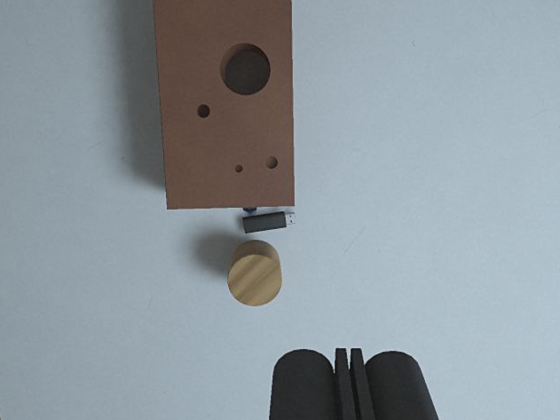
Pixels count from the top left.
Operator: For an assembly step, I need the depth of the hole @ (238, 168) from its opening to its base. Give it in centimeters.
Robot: 0.3 cm
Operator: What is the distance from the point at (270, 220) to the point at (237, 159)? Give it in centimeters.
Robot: 6.2 cm
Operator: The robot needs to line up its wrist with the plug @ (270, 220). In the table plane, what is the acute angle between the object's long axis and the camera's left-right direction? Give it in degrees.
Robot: 8°
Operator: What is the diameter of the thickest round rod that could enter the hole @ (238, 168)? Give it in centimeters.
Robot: 0.5 cm
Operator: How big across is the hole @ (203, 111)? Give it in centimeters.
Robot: 0.8 cm
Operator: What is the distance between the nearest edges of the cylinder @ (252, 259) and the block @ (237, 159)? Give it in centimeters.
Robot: 3.1 cm
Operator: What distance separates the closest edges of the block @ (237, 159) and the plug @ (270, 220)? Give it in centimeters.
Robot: 1.1 cm
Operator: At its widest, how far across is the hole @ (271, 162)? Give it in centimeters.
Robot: 0.7 cm
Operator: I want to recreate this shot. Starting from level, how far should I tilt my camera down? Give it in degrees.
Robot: 78°
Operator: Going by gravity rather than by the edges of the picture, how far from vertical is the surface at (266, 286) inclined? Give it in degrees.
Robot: 90°
